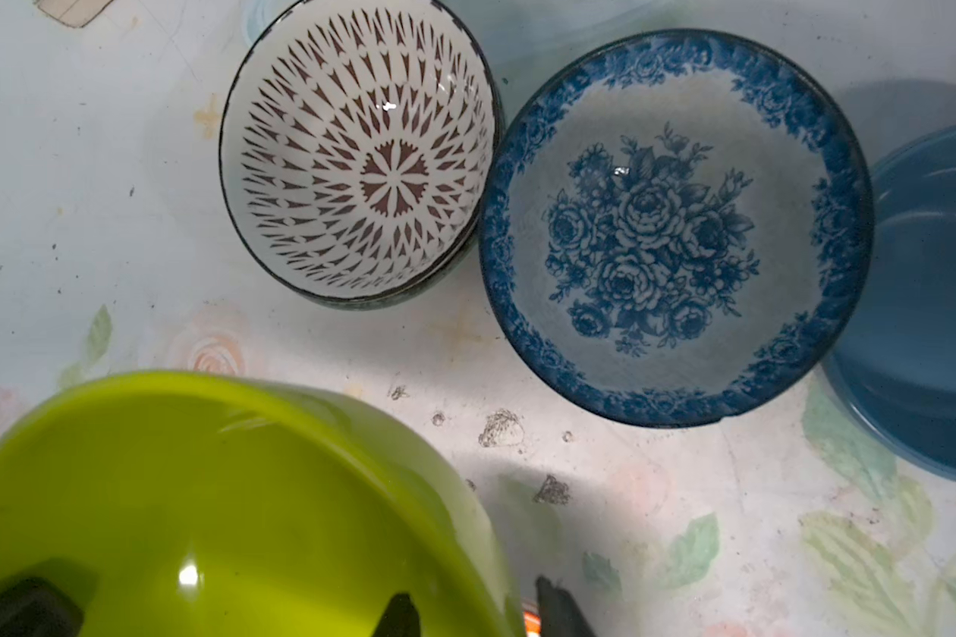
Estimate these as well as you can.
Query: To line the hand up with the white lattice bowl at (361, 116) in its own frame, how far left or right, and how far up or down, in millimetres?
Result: The gripper should go 49 millimetres left and 59 millimetres up.
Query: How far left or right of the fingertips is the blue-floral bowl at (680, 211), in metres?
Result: 0.083 metres right, roughly.
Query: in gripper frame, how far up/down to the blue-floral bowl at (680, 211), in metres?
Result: For the arm to point straight at the blue-floral bowl at (680, 211), its up/down shift in the gripper frame is 0.033 metres up.
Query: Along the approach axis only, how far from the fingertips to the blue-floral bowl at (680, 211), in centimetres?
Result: The blue-floral bowl at (680, 211): 13.3 centimetres.
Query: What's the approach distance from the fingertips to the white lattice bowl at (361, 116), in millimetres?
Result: 188 millimetres from the fingertips.
